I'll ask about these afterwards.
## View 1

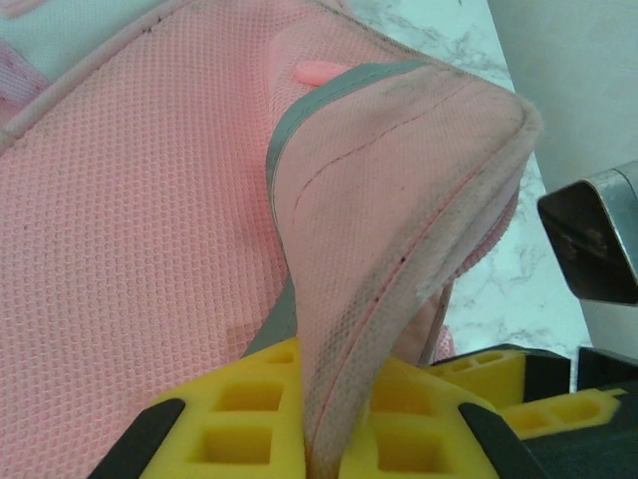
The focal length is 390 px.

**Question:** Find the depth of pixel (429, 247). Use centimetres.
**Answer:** 6.0

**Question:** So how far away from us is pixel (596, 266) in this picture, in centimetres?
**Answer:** 13.1

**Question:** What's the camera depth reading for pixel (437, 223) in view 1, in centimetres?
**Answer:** 6.1

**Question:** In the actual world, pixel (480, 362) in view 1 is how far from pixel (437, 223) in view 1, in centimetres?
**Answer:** 11.0

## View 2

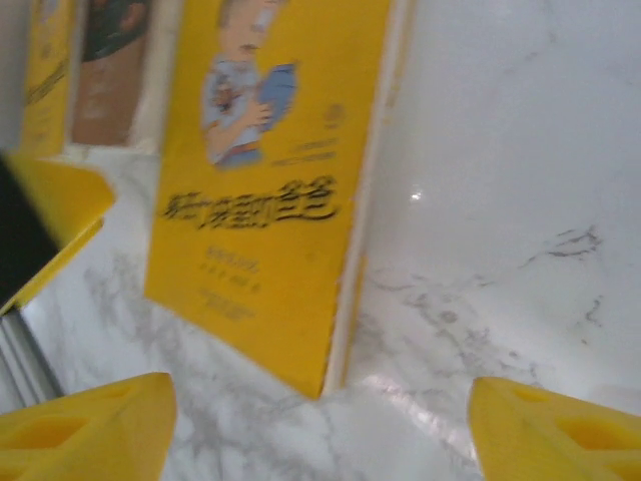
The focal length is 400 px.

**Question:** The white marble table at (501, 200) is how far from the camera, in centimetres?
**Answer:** 12.5

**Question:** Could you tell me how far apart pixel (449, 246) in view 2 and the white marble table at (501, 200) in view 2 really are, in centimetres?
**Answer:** 2.2

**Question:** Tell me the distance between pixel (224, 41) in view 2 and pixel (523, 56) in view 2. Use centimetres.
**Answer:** 13.8

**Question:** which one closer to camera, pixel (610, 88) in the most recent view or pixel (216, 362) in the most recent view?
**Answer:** pixel (610, 88) in the most recent view

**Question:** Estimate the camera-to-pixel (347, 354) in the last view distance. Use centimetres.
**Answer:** 16.0

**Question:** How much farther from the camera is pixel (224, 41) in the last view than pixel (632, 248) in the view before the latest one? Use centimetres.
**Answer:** 7.9

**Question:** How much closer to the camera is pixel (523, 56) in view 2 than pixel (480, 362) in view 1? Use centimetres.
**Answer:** 2.7

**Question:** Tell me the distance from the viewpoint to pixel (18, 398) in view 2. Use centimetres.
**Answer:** 41.8

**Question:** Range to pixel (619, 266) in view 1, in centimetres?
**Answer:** 12.1

